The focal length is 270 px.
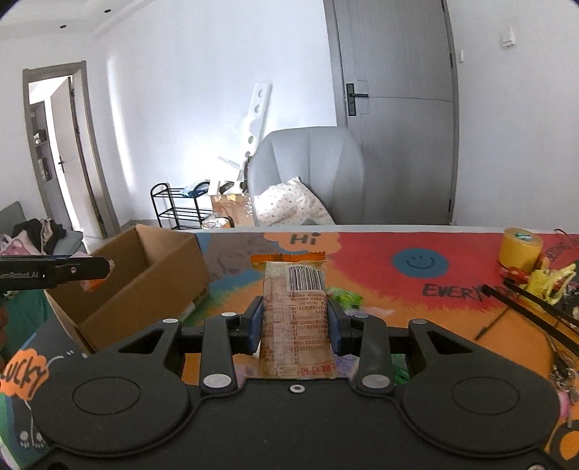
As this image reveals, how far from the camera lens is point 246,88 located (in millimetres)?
1790

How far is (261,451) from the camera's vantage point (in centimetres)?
3.6

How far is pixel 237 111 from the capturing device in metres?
1.891

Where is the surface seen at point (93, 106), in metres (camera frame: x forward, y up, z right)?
(1.996, 1.419, -2.183)

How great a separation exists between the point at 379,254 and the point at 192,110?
213.5 centimetres

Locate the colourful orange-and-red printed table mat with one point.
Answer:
(452, 325)

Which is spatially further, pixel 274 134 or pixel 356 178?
pixel 274 134

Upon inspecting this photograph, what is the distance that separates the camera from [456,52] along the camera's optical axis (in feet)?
4.175

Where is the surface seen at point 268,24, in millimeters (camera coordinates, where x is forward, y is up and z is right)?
(1516, 1579, -214)

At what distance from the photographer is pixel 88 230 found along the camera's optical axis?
8.673 feet

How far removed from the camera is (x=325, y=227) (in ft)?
1.841

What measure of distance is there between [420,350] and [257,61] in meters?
2.124

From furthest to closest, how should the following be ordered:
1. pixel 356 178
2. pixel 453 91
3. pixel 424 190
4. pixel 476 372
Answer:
pixel 424 190, pixel 453 91, pixel 356 178, pixel 476 372

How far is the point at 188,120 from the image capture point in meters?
2.011

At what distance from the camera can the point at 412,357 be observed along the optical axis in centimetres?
7.7

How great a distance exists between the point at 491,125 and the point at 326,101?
3.681 feet

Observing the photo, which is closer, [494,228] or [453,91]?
[494,228]

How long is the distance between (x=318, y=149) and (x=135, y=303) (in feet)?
3.111
